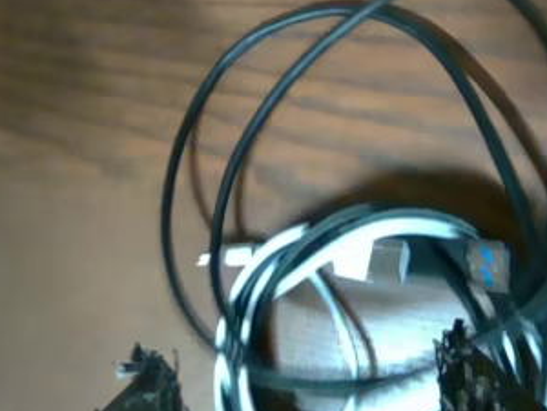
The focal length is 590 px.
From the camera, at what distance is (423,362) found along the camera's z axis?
0.706ft

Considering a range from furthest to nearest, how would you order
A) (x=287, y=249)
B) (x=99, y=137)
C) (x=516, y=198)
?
1. (x=99, y=137)
2. (x=287, y=249)
3. (x=516, y=198)

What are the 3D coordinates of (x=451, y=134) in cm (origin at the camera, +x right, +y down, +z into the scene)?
(6.2, -2.5, 20.4)

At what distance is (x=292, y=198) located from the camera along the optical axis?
0.769ft

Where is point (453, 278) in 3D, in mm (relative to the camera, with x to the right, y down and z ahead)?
(59, 24, 194)

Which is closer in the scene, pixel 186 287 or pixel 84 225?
pixel 186 287

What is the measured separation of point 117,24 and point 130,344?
0.479 feet

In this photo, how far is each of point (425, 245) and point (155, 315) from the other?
13.2 cm

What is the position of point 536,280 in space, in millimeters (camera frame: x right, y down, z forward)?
(86, 24, 189)

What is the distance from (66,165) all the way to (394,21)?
0.557 feet

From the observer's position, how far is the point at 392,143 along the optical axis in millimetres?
214

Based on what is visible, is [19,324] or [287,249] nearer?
[287,249]

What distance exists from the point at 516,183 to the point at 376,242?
5.0cm

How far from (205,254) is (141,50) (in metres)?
0.10

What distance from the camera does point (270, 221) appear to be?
23.9 centimetres

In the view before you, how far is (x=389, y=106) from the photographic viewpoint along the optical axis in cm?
21.4

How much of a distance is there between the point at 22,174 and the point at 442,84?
211 mm

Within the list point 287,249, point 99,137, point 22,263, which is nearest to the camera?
point 287,249

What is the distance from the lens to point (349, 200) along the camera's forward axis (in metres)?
0.22

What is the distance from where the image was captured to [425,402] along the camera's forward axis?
216 millimetres

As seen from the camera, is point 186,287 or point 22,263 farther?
point 22,263

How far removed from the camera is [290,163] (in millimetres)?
234

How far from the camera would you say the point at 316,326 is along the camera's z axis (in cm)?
23.4
